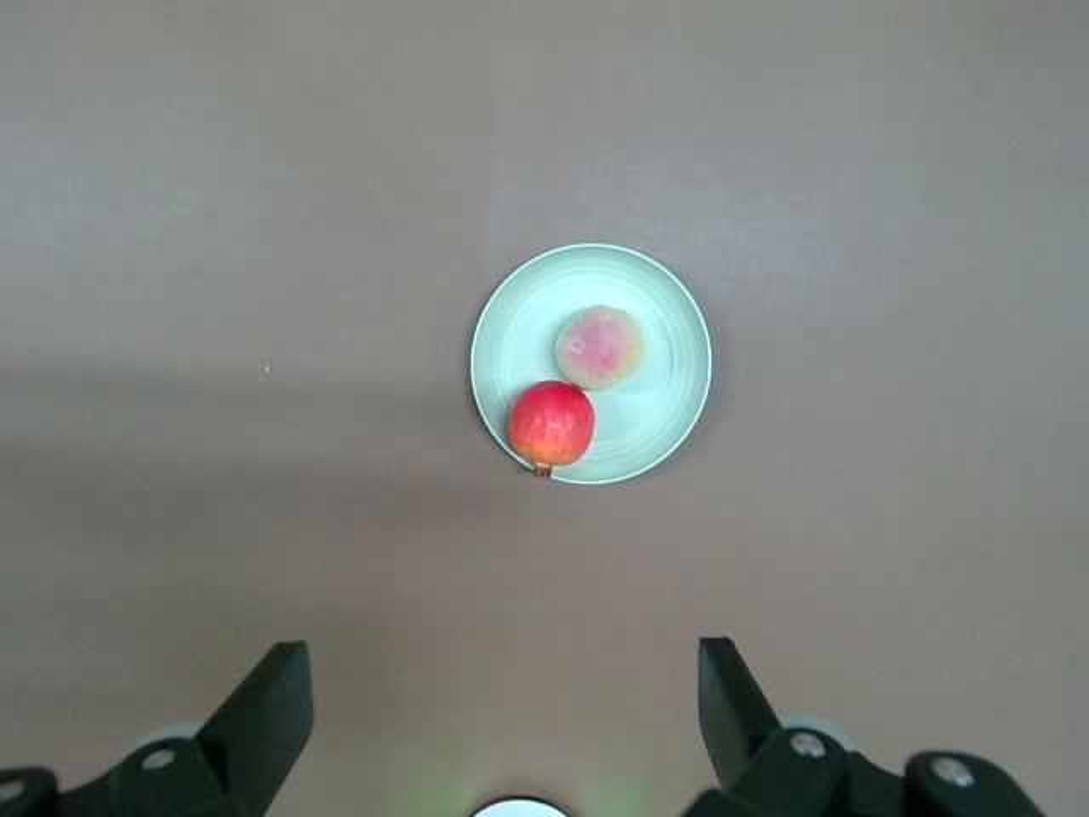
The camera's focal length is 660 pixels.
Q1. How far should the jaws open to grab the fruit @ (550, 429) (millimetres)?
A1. It measures about 77 mm.

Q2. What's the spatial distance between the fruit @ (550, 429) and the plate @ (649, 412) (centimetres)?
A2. It's about 11.4 cm.

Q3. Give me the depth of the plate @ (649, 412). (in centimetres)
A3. It's roughly 63.5 cm from the lens.

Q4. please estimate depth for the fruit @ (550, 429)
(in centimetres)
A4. Its depth is about 57.2 cm.

